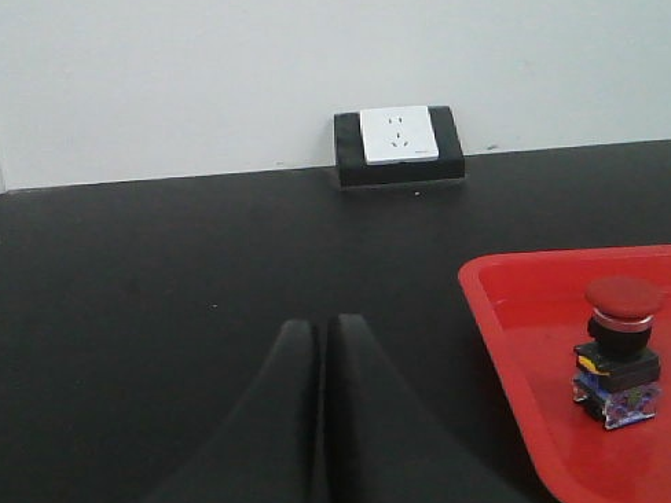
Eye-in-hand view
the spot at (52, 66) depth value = 0.80 meters
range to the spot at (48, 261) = 0.64 meters
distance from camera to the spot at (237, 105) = 0.83 meters
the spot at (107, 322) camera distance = 0.53 meters
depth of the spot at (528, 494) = 0.35 meters
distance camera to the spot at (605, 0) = 0.80 meters
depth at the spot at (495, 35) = 0.81 meters
